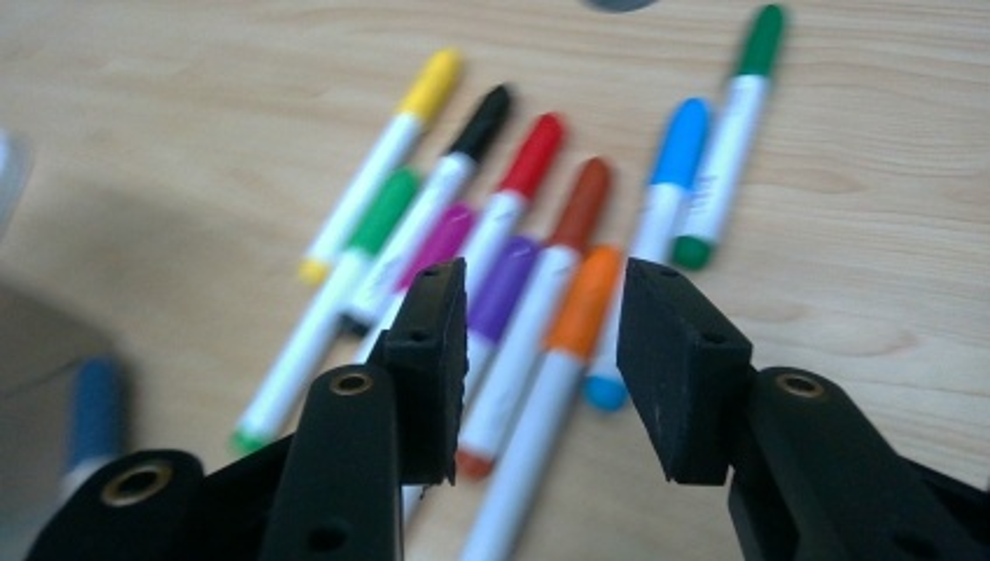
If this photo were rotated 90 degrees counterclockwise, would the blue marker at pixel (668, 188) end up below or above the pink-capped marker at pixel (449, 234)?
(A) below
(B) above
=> B
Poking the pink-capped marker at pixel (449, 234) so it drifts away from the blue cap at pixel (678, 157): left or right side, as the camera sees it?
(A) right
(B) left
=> A
